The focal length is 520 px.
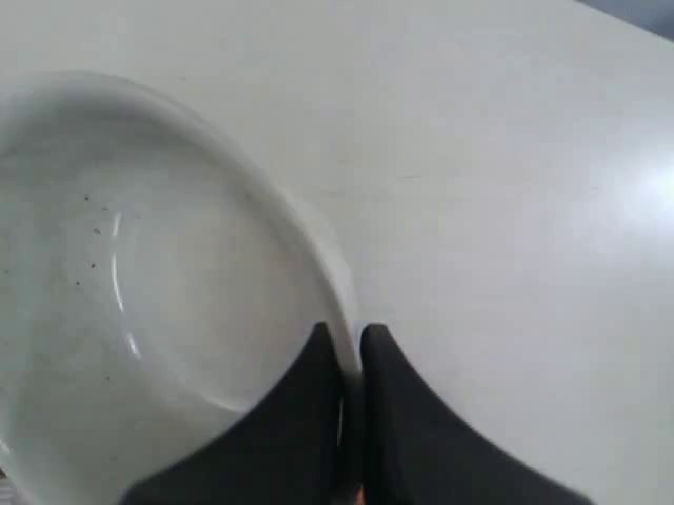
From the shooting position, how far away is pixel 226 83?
308mm

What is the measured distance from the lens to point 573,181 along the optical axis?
42.9cm

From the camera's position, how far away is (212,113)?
0.998 ft

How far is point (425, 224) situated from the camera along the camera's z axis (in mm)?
369

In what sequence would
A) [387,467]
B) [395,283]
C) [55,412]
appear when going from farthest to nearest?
[395,283]
[55,412]
[387,467]

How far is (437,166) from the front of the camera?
0.373m

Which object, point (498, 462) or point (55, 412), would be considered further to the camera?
point (55, 412)

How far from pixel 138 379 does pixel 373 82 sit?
252 millimetres

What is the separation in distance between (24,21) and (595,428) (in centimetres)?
49.5

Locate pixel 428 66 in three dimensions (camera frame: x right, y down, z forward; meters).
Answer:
(0.065, -0.117, 0.369)

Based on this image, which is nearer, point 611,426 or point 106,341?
point 106,341

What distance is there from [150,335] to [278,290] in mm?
44

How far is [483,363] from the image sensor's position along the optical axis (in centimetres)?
39.1

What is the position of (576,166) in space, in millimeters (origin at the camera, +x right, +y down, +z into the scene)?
(198, -54, 430)

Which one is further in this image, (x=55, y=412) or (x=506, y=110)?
(x=506, y=110)

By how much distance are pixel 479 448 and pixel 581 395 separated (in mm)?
421

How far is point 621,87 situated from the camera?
1.483 feet

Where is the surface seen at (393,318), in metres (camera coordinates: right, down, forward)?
(0.040, 0.060, 0.358)

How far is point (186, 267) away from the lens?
0.173 metres

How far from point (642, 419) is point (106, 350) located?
0.473 metres

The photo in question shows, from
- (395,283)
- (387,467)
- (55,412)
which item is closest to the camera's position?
(387,467)

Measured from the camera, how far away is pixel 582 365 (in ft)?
1.422

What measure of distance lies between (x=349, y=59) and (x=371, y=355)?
0.280m
